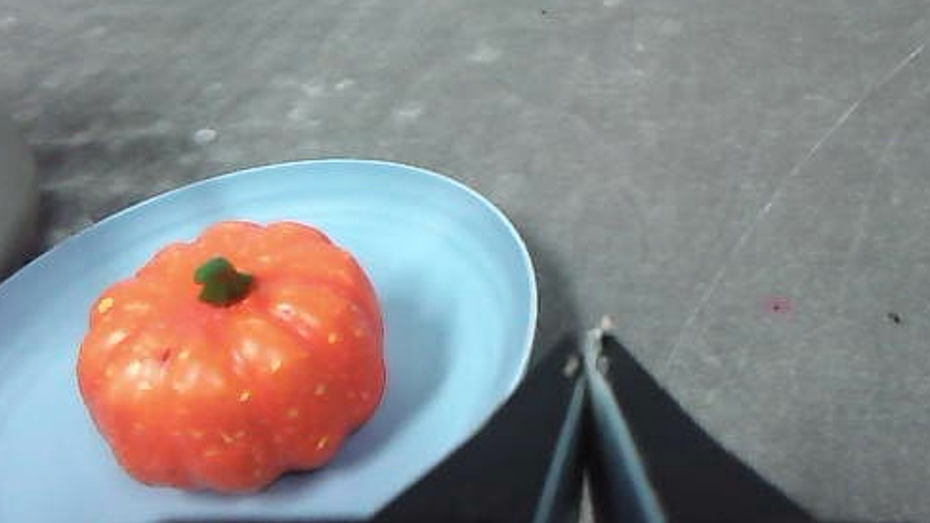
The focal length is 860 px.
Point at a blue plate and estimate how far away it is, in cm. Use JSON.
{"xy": [447, 262], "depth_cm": 31.9}
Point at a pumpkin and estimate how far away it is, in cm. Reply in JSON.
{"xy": [232, 367], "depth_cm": 22.2}
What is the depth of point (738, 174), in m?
0.353
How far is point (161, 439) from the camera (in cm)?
22.1
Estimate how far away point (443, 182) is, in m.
0.328
